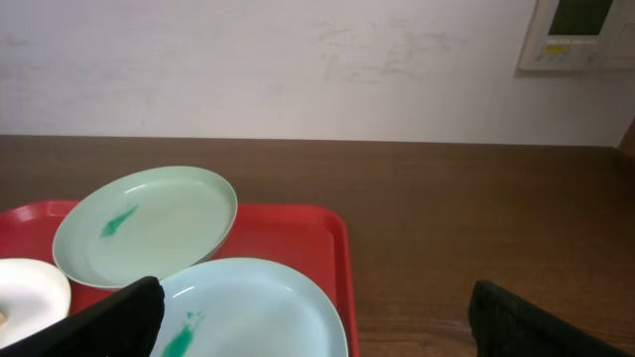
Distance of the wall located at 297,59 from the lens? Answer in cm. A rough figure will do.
about 56 centimeters
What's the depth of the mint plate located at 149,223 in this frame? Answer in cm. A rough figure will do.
about 38 centimeters
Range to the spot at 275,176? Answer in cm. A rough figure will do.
about 51 centimeters
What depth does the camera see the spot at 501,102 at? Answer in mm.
about 594 millimeters
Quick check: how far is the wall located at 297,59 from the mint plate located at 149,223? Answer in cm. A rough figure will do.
about 36 centimeters
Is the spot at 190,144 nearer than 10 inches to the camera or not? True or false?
false
